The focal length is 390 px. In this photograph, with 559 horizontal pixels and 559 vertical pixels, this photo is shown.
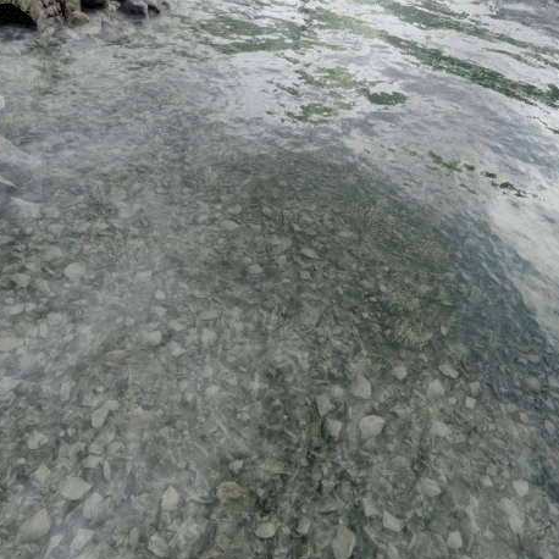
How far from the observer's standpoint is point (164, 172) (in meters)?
6.32

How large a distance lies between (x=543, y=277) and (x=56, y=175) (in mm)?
7368

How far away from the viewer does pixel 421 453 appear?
369 cm

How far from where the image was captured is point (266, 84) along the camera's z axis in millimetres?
9404

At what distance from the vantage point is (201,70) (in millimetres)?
9396

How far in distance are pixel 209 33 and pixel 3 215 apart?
8.71 m

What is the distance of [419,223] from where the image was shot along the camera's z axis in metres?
6.25

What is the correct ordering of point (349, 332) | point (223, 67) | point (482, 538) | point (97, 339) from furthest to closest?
point (223, 67)
point (349, 332)
point (97, 339)
point (482, 538)

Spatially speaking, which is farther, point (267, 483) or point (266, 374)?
point (266, 374)

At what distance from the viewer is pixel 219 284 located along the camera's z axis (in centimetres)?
490

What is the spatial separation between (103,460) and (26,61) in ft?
26.7

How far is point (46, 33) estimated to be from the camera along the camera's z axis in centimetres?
914

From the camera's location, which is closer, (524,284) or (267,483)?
(267,483)

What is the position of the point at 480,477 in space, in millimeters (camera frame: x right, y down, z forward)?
(1907, 1873, 3530)

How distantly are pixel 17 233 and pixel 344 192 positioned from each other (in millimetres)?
4635

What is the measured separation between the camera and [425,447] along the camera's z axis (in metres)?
3.73

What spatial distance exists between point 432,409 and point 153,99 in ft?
24.8

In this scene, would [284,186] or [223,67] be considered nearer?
[284,186]

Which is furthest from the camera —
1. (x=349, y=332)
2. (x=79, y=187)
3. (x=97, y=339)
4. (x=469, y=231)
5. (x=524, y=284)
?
(x=469, y=231)

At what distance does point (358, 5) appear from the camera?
17.0 m

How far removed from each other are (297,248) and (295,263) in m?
0.30

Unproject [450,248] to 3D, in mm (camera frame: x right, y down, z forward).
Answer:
(2726, -495, 5888)

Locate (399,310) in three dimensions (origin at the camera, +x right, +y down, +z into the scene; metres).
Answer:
(1.57, 0.40, 4.91)
